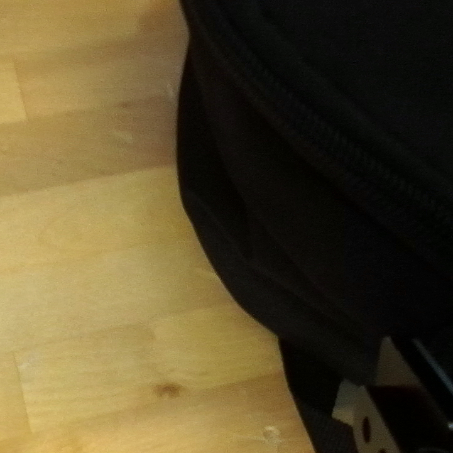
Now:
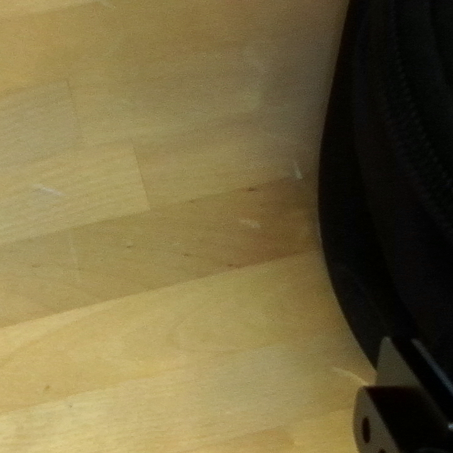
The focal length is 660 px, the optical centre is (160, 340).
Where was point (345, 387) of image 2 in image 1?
[208, 288]
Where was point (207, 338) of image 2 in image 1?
[75, 239]
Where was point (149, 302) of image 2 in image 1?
[21, 204]
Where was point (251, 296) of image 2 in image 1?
[120, 201]
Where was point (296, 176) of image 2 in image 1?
[169, 95]
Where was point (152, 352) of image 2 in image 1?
[22, 250]
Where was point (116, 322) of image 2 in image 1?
out of view
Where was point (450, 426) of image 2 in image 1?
on the gripper
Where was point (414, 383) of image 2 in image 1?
on the gripper
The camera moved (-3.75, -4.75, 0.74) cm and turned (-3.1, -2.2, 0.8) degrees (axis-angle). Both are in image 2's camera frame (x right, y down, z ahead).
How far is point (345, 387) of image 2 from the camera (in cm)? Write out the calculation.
Same point in image 1: (208, 288)
Lens distortion: small
Without the rotation = (208, 288) rotated by (3.1, 2.2, -0.8) degrees = (233, 251)
Shift in y = 251 − 387 = -136 px
Pixels from centre = 251 − 340 = -89 px
Depth = (focal length × move down − pixels from centre × move ahead) / shift = (660 × (-4.75) − (-89) × 0.74) / (-136) = (-3135 − (-65.86)) / (-136) = -3069.14 / (-136) = 22.6 cm
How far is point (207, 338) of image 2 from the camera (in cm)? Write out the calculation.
Same point in image 1: (75, 239)
Lens distortion: small
Without the rotation = (75, 239) rotated by (3.1, 2.2, -0.8) degrees = (98, 204)
Shift in y = 204 − 338 = -134 px
Pixels from centre = 204 − 340 = -136 px
Depth = (focal length × move down − pixels from centre × move ahead) / shift = (660 × (-4.75) − (-136) × 0.74) / (-134) = (-3135 − (-100.64)) / (-134) = -3034.36 / (-134) = 22.6 cm
